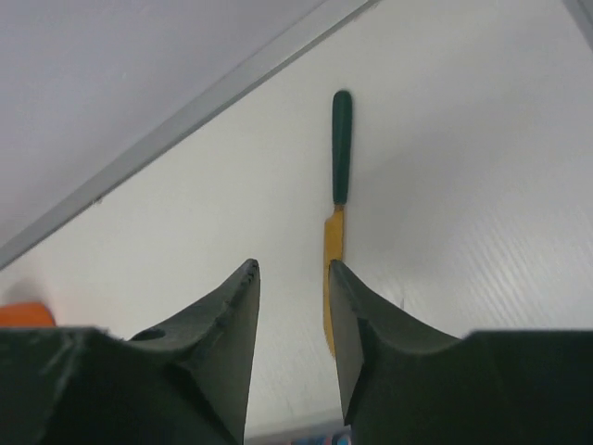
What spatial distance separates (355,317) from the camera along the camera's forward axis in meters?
0.087

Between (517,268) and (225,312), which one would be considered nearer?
(225,312)

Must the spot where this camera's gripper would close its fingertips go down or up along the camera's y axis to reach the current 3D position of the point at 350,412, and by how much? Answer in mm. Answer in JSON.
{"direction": "down", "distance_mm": 31}

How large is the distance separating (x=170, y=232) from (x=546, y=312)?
29.4cm

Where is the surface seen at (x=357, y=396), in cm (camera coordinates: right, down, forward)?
(1.4, 4.0, 8.4)

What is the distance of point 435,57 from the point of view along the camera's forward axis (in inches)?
9.33

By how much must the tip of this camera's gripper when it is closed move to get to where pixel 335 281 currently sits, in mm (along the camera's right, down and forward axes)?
(15, 2, -25)

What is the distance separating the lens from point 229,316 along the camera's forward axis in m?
0.087

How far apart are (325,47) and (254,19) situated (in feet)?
0.180

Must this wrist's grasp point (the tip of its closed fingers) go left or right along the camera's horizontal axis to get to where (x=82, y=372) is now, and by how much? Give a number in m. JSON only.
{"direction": "left", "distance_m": 0.019}

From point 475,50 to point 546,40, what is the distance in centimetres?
3.8

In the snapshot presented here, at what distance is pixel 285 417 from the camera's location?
0.288 meters

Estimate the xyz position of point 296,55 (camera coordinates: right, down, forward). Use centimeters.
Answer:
(-0.1, -13.2, 27.9)

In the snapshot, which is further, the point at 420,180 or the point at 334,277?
the point at 420,180

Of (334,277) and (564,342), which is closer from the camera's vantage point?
(564,342)

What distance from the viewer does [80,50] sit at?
223 millimetres

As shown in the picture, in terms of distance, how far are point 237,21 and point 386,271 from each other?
20.4 cm

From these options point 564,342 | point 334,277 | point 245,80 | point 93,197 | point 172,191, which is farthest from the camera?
point 93,197

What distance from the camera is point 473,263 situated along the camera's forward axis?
0.760 ft

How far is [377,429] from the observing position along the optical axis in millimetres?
72

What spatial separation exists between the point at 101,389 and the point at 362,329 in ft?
0.180

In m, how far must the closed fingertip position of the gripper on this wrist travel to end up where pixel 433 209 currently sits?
0.132

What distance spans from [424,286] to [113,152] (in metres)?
0.296

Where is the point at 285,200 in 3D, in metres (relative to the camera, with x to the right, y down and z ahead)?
(-0.009, -0.019, 0.283)

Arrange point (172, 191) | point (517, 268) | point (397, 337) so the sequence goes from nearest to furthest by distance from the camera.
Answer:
point (397, 337), point (517, 268), point (172, 191)

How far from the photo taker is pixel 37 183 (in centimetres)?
33.1

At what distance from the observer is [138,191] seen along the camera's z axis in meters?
0.344
